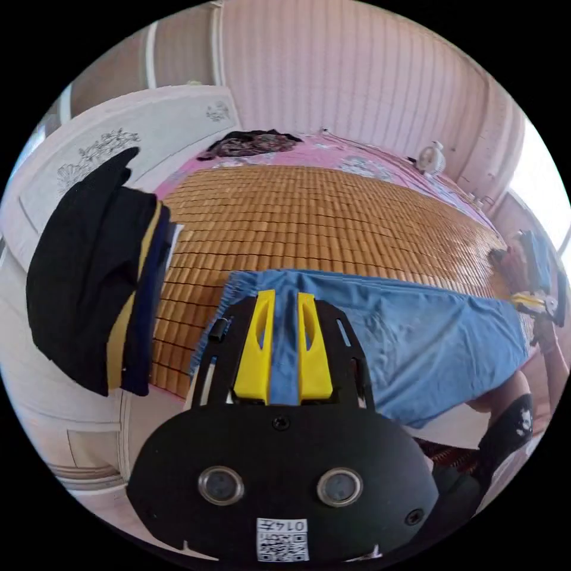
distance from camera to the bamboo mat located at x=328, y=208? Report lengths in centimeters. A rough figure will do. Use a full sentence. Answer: The bamboo mat located at x=328, y=208 is at a depth of 46 centimeters.
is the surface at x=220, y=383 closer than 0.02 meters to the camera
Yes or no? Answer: no
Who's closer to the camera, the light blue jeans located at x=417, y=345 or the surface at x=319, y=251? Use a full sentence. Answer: Of the light blue jeans located at x=417, y=345 and the surface at x=319, y=251, the one in front from the camera's view is the light blue jeans located at x=417, y=345.
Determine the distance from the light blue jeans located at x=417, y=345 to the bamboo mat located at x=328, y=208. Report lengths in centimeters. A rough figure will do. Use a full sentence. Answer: Between the light blue jeans located at x=417, y=345 and the bamboo mat located at x=328, y=208, the distance is 43 centimeters.
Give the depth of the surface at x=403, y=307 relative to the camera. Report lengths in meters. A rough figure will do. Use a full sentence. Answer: The depth of the surface at x=403, y=307 is 0.29 meters.
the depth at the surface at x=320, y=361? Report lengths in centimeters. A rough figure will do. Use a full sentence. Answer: From the viewpoint of this photo, the surface at x=320, y=361 is 7 centimeters away.
